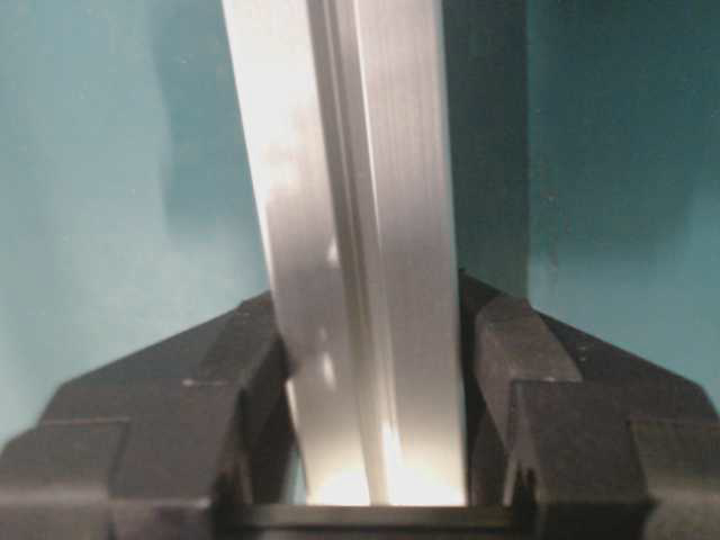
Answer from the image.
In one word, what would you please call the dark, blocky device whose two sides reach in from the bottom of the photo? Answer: Gripper
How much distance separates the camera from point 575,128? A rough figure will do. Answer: Approx. 16 cm.
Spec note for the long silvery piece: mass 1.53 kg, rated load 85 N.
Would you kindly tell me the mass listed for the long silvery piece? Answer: 1.53 kg
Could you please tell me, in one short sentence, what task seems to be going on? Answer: A gripper seems to be grasping or lining up with a long metal bar.
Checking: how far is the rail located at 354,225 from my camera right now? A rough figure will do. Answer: Approx. 11 cm.
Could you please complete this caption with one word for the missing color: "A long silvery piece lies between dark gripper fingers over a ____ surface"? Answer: Teal
